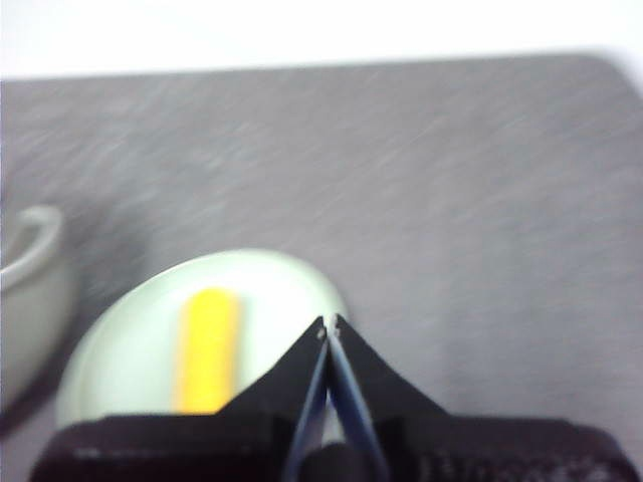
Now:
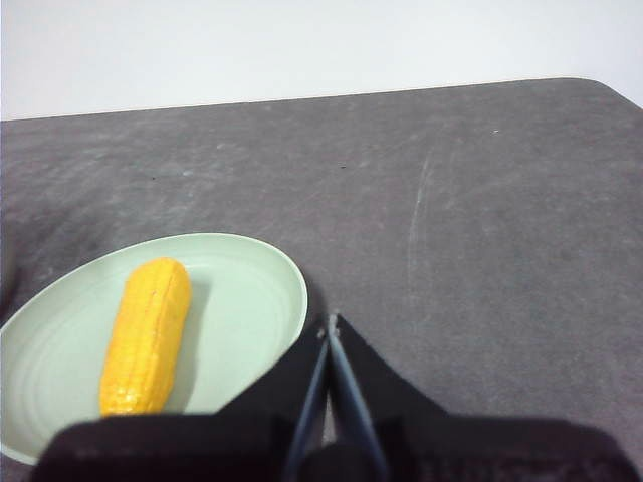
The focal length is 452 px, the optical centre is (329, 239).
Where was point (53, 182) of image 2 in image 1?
[85, 168]
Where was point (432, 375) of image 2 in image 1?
[453, 398]
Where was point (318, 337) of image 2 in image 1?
on the gripper
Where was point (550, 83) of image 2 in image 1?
[569, 58]
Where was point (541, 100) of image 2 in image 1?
[559, 82]
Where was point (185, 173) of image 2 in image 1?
[212, 163]
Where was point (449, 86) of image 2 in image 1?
[468, 57]
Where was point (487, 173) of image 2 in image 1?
[504, 177]
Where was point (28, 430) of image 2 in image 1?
hidden
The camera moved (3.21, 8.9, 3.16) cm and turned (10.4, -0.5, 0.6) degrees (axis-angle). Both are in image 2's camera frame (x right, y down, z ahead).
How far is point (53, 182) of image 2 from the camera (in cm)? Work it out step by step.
In image 1: (85, 168)
Lens distortion: small
Without the rotation = (85, 168) rotated by (-10.4, 0.5, -0.6) degrees = (92, 253)
Disparity in y = 253 - 182 = 71 px
Pixels from centre = 253 - 239 = 14 px
Depth = (focal length * move down - pixels from centre * move ahead) / disparity = (452 * 8.9 - 14 * 3.16) / 71 = (4022.8 - 44.24) / 71 = 3978.56 / 71 = 56.0 cm
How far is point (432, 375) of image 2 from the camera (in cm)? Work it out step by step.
In image 1: (453, 398)
Lens distortion: small
Without the rotation = (453, 398) rotated by (-10.4, 0.5, -0.6) degrees = (470, 497)
Disparity in y = 497 - 375 = 122 px
Pixels from centre = 497 - 239 = 258 px
Depth = (focal length * move down - pixels from centre * move ahead) / disparity = (452 * 8.9 - 258 * 3.16) / 122 = (4022.8 - 815.28) / 122 = 3207.52 / 122 = 26.3 cm
